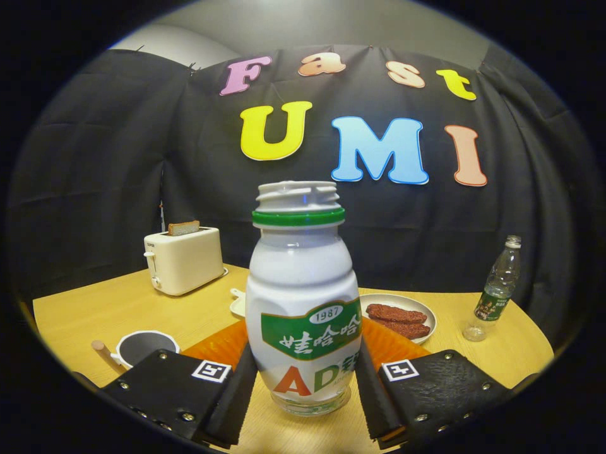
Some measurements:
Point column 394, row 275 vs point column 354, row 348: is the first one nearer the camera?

nope

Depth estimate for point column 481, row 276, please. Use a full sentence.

From the viewpoint of this photo, point column 481, row 276 is 56.8 cm away.

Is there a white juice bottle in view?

yep

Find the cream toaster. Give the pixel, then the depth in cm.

column 184, row 259, 49.8 cm

